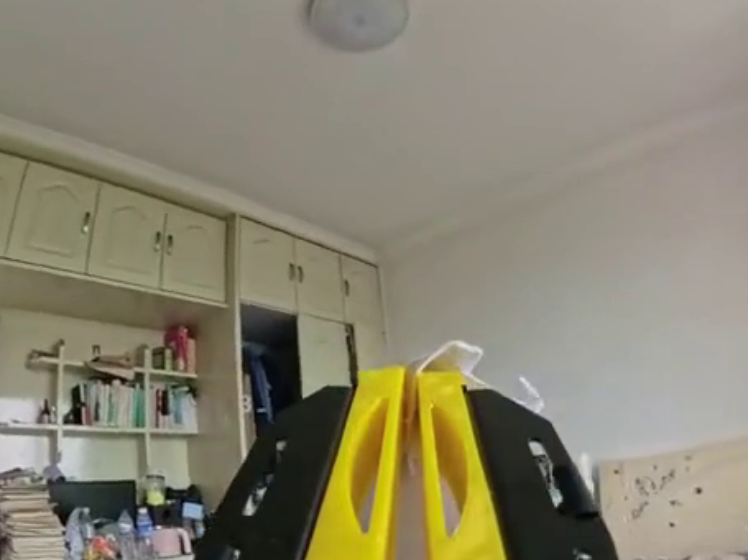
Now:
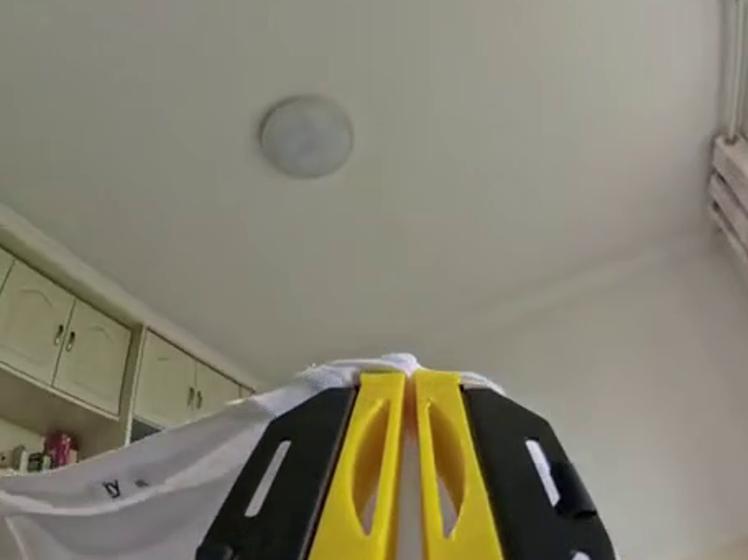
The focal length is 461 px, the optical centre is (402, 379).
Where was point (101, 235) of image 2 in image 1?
[176, 142]
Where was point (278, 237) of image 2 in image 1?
[352, 111]
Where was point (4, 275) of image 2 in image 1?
[93, 200]
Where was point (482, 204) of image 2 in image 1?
[562, 52]
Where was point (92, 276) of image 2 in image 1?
[177, 180]
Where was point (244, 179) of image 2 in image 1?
[305, 63]
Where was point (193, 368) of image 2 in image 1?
[290, 245]
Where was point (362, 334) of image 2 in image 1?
[448, 194]
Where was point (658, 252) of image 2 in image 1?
out of view
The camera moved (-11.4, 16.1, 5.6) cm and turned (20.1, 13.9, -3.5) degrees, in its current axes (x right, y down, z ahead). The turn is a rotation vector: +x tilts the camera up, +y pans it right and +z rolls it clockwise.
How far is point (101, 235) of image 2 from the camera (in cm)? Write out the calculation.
Match in image 1: (176, 142)
Lens distortion: too large to triangulate
Depth: about 230.5 cm
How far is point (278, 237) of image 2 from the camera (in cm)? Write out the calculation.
Match in image 1: (352, 111)
Lens distortion: too large to triangulate
Depth: about 261.8 cm
